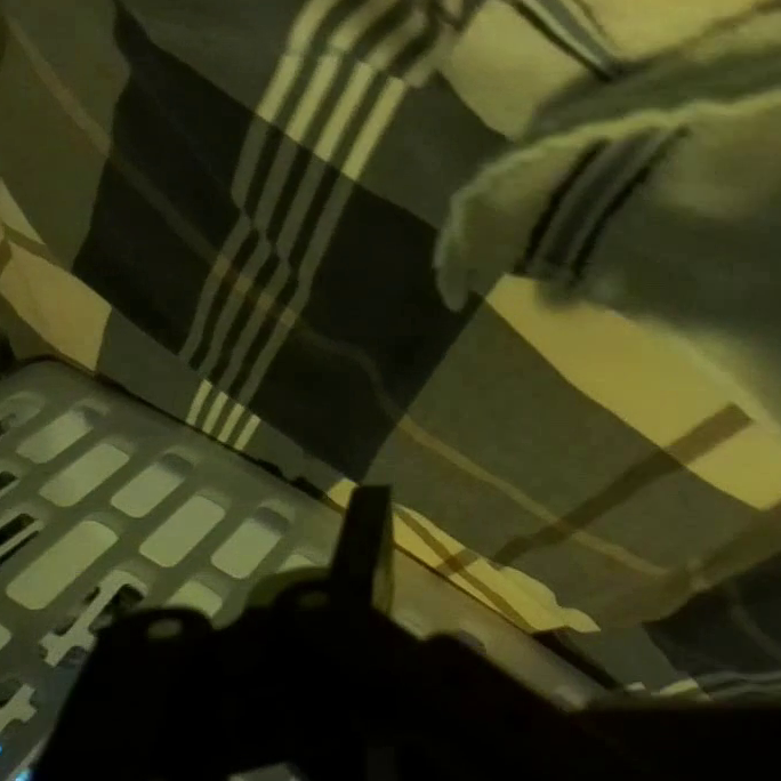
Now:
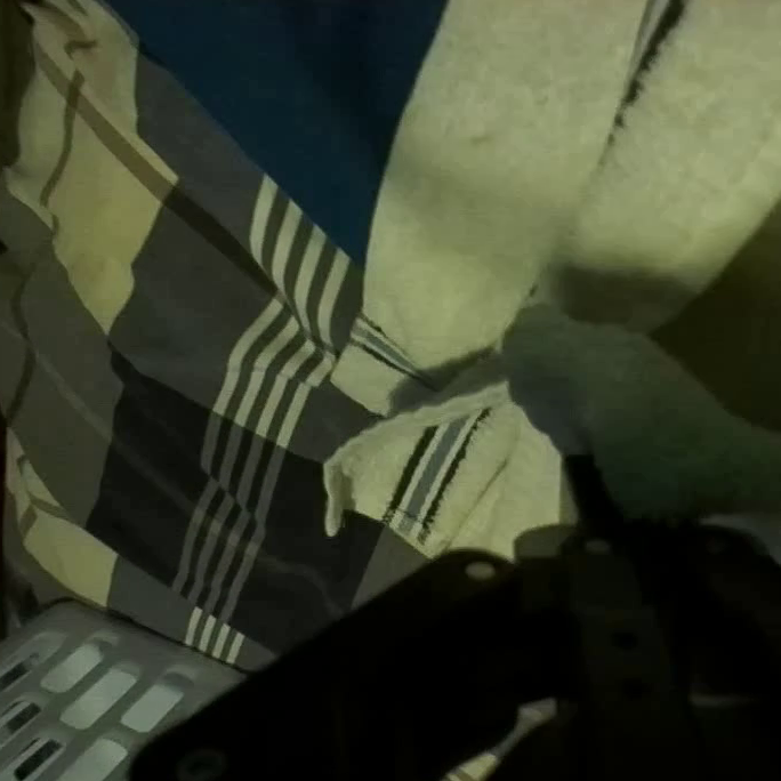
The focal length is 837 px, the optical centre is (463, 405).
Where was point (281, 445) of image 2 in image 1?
[349, 175]
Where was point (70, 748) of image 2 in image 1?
[49, 528]
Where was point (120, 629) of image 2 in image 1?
[111, 399]
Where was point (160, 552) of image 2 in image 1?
[167, 309]
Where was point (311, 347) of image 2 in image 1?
[420, 21]
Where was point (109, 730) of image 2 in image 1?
[96, 510]
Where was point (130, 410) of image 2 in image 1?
[138, 107]
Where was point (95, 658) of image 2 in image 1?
[81, 428]
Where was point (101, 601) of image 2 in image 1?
[89, 363]
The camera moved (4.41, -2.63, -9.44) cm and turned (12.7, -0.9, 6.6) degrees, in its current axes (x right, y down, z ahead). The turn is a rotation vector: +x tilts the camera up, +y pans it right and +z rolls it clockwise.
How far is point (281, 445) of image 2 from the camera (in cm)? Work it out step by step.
In image 1: (349, 175)
Lens distortion: small
Without the rotation = (349, 175) rotated by (-12.7, 0.9, -6.6) degrees = (352, 379)
Parallax in x = 352 - 281 = 71 px
Pixels from centre = 352 - 463 = -111 px
Depth = (focal length × move right - pixels from centre × move ahead) / parallax = (837 × 4.41 - (-111) × (-9.44)) / 71 = (3691.17 - 1047.84) / 71 = 2643.33 / 71 = 37.2 cm
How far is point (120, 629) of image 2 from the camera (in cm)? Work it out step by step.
In image 1: (111, 399)
Lens distortion: small
Without the rotation = (111, 399) rotated by (-12.7, 0.9, -6.6) degrees = (129, 628)
Parallax in x = 129 - 120 = 9 px, too small to triangulate
Depth by eye ≈ 58.5 cm
